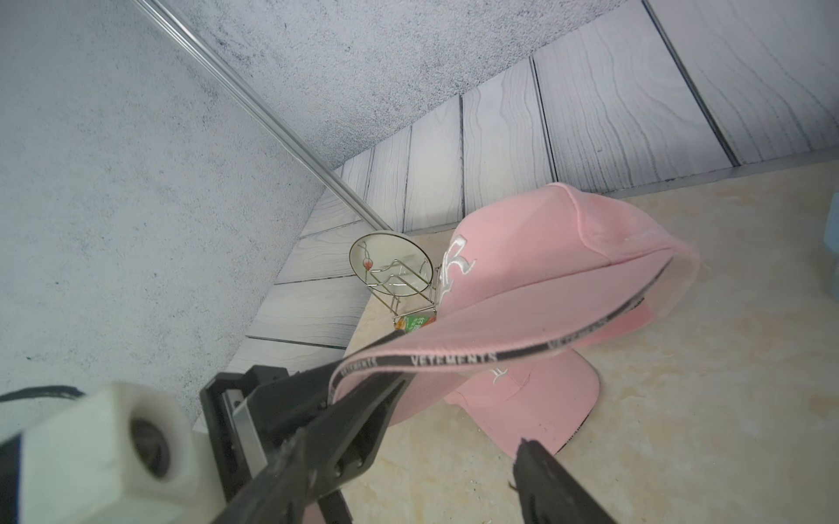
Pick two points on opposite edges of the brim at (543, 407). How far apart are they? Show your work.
Physical size ~ 16.5 cm
Edges: (483, 430), (599, 387)
Size in the image = sqrt((599 - 483)**2 + (430 - 387)**2) = 124 px
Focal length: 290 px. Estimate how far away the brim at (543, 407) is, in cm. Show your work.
Distance = focal length * physical size / size in the image = 290 * 16.5 / 124 = 38.6 cm
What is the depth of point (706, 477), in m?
0.28
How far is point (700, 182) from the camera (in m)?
0.41
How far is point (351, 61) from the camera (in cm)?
55.3
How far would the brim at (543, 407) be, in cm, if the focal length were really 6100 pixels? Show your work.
Distance = focal length * physical size / size in the image = 6100 * 16.5 / 124 = 811.7 cm
